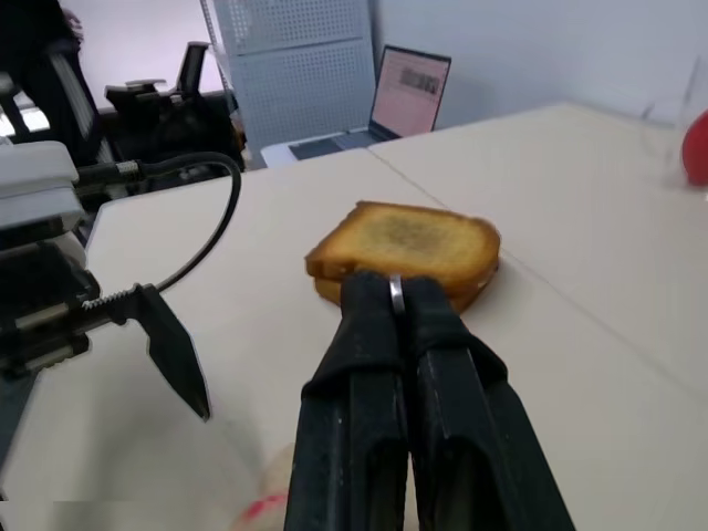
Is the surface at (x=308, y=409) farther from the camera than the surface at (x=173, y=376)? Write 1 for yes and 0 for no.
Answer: 0
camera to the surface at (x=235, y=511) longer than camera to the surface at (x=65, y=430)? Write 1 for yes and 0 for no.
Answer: 0
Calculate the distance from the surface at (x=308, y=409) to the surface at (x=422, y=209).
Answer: 34.2 cm
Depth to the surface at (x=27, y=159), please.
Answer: 14.4 cm
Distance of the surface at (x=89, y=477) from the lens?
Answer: 24.0 cm
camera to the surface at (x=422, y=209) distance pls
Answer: 39.1 cm
